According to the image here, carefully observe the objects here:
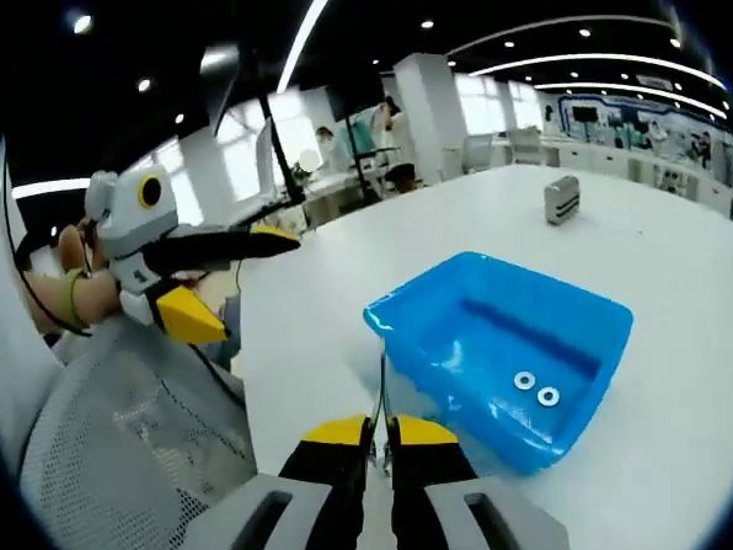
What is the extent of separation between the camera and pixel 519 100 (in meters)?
4.255

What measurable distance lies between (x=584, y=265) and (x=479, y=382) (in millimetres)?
220

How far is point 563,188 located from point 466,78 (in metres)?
5.410

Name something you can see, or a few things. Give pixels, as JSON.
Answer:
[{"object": "thin metal tweezers", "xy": [381, 400]}]

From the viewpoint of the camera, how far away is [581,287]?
0.208m

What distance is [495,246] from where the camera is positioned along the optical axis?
0.337 metres

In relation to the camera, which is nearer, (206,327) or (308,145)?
(206,327)

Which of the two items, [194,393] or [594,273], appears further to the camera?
[594,273]

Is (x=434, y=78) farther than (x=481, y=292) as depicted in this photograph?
Yes

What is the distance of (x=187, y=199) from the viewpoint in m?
3.233

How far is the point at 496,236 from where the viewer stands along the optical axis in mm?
364

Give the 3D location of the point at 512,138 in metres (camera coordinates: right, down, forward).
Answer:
(1.567, -1.531, 2.240)

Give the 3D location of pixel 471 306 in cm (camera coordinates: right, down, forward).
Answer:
(10.0, 3.0, 23.3)

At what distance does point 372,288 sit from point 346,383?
150 mm

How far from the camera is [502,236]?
35.7 centimetres

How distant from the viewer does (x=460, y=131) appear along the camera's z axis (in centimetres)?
332.8

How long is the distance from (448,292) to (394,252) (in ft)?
0.624

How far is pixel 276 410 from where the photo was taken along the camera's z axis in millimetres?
196
